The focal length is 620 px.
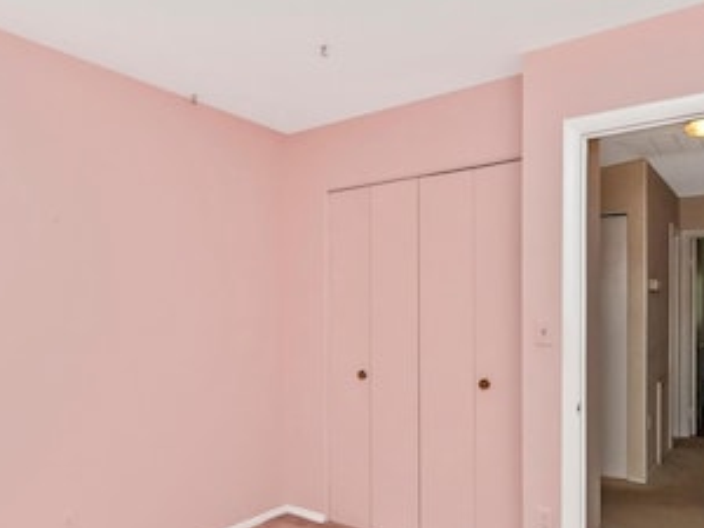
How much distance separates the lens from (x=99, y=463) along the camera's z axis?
8.80 feet

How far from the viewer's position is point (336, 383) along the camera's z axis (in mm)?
3773

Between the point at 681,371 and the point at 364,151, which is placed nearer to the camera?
the point at 364,151

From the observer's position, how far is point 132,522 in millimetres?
2821

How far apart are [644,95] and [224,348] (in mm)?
2294

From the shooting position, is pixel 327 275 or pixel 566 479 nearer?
pixel 566 479

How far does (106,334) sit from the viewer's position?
2770 millimetres

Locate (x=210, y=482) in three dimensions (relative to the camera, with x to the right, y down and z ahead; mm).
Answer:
(-805, 1223, 3301)

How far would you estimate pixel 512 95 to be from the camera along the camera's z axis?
323cm

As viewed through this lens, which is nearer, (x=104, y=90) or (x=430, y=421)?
(x=104, y=90)

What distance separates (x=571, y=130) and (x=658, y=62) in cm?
37

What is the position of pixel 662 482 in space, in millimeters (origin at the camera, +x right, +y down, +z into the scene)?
(2240, 1644, 4945)

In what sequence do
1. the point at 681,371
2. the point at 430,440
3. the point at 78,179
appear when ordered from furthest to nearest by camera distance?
the point at 681,371 → the point at 430,440 → the point at 78,179

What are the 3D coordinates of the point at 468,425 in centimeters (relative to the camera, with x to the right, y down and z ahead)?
(57, 85, 330)

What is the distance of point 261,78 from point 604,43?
58.2 inches

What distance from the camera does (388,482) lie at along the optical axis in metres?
3.54

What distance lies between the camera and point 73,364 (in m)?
2.61

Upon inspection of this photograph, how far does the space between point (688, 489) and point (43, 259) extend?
4.60 meters

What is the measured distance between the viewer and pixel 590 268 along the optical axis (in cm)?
337

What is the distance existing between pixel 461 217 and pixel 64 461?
2.28 m

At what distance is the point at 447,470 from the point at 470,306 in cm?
88

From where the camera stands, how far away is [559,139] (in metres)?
2.86

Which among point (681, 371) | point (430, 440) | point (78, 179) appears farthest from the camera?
point (681, 371)
